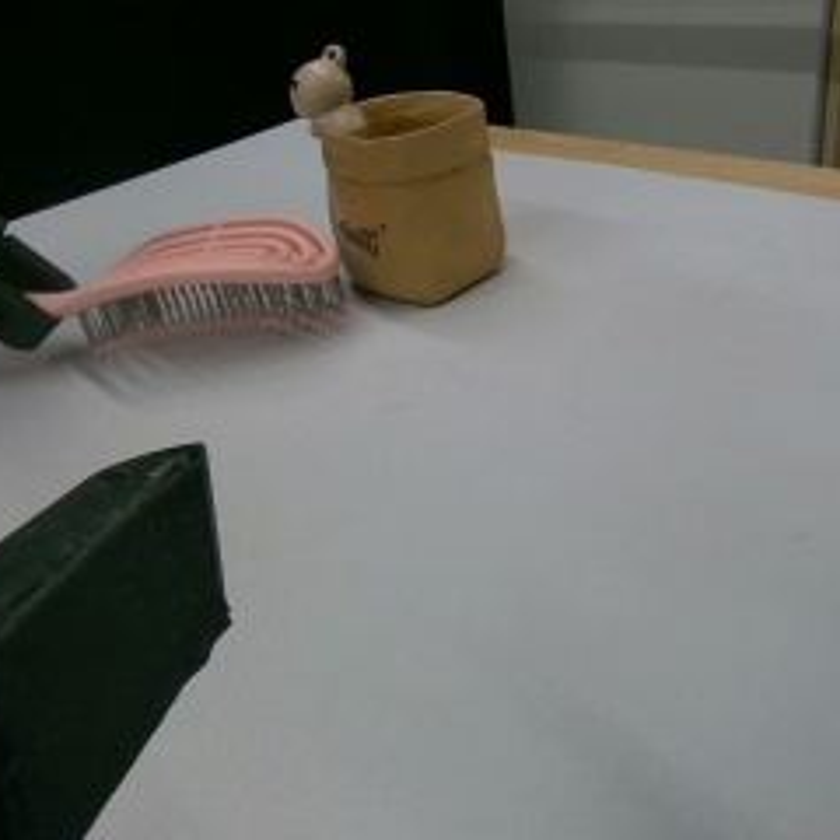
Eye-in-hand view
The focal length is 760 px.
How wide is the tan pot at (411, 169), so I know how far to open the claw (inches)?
2.9
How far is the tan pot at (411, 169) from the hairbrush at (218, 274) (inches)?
3.6
